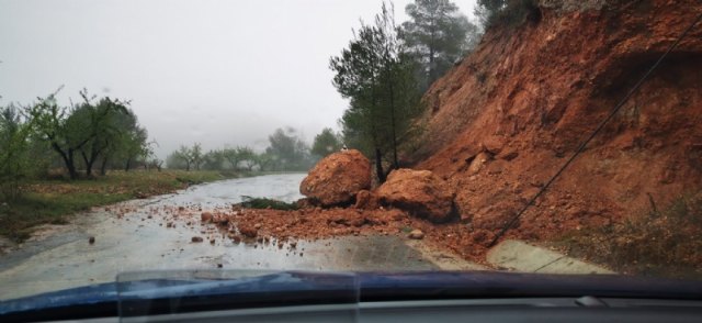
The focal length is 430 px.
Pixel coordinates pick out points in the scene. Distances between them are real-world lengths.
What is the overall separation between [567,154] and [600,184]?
5.35 feet

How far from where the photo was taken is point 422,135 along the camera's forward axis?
1992 centimetres

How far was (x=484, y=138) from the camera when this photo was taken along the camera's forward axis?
1527cm

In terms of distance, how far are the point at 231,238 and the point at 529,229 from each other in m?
6.93

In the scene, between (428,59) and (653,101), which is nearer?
(653,101)

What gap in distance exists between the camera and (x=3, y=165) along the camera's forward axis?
1269cm

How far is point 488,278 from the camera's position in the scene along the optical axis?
2.21m

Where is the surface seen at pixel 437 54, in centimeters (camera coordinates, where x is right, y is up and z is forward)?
(757, 940, 3812)

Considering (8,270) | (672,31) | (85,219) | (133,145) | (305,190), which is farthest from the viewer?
(133,145)

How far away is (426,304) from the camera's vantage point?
1.70 metres

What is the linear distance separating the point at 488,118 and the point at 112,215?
1337cm

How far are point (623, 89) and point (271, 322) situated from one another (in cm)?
1268

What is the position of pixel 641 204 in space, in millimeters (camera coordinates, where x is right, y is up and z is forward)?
(6301, -941, 9422)

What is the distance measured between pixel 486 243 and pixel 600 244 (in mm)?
2578

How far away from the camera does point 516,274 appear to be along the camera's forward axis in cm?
246

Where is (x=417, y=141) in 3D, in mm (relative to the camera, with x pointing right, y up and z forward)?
(2937, 898, 19203)

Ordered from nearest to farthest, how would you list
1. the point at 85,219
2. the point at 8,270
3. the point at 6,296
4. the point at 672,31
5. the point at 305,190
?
1. the point at 6,296
2. the point at 8,270
3. the point at 672,31
4. the point at 85,219
5. the point at 305,190

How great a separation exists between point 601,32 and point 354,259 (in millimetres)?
9144

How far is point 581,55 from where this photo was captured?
12305 millimetres

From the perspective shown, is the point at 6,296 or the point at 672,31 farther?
the point at 672,31

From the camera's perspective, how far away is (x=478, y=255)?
9.51m

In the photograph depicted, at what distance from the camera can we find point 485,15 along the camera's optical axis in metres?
40.2

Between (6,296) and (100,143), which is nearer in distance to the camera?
(6,296)
